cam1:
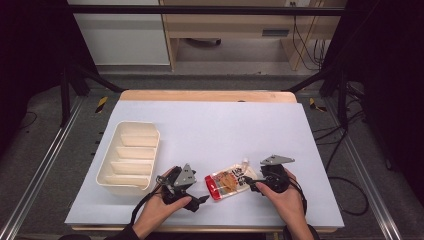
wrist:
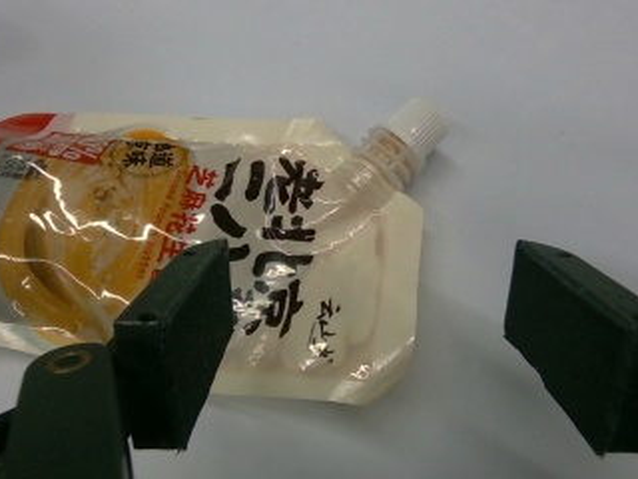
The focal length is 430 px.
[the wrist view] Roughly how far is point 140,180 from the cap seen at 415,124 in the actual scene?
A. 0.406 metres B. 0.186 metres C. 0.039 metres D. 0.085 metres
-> D. 0.085 metres
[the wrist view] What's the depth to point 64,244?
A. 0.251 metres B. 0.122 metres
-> B. 0.122 metres
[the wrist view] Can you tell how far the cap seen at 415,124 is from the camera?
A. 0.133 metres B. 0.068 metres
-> A. 0.133 metres
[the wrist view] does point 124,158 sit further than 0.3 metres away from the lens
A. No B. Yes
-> A. No
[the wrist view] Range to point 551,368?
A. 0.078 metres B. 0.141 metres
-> A. 0.078 metres
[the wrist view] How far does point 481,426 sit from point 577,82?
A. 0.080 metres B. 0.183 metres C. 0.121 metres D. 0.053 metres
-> C. 0.121 metres
